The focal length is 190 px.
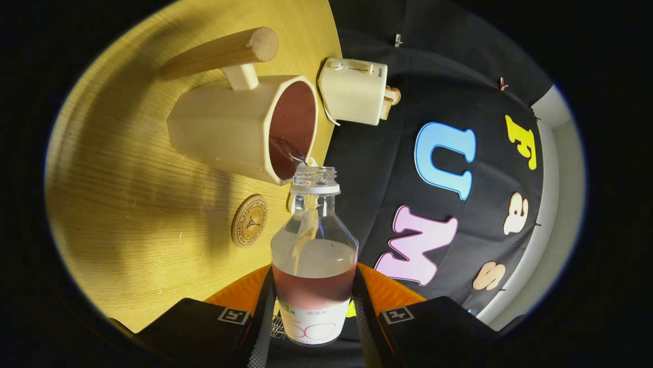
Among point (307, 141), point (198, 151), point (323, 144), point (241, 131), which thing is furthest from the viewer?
point (323, 144)

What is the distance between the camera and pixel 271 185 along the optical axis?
0.311 metres

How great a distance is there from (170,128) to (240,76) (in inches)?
3.36

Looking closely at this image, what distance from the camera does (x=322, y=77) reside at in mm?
351

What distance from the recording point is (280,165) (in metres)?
0.137

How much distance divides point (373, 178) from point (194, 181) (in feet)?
1.952

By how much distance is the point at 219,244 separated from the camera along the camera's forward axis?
19.6cm

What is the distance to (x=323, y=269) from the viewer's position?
9.7 cm

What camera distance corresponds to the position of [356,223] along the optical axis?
661mm

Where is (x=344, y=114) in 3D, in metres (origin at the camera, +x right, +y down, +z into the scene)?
(0.050, -0.222, 0.485)

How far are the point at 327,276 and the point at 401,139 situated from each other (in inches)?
27.17

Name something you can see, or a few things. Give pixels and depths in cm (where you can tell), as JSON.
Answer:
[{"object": "bottle", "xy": [313, 255], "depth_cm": 9.8}, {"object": "cup", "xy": [245, 126], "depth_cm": 9.2}, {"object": "tabletop", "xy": [120, 205]}, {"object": "coaster", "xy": [249, 220], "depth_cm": 24.7}]

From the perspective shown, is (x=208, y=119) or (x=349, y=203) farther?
(x=349, y=203)

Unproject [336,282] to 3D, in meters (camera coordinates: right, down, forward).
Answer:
(0.007, 0.069, 0.099)

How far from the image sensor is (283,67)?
25.4cm

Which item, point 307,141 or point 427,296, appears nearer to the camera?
point 307,141

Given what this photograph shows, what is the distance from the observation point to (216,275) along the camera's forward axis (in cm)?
19.1

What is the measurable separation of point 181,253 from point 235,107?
170 mm
